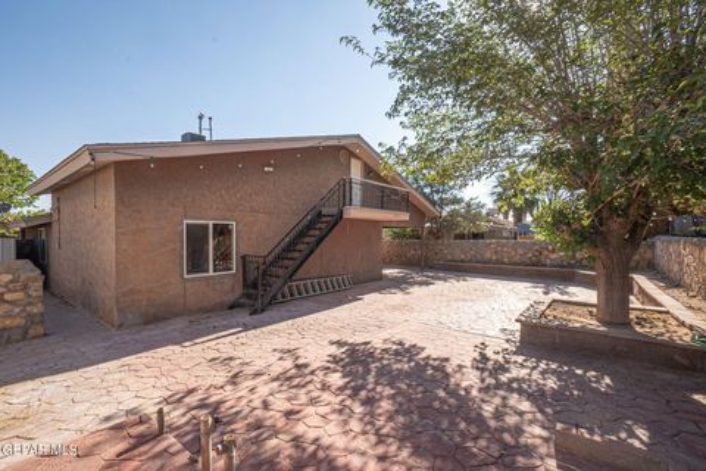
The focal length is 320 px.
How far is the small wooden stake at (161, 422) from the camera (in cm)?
334.8
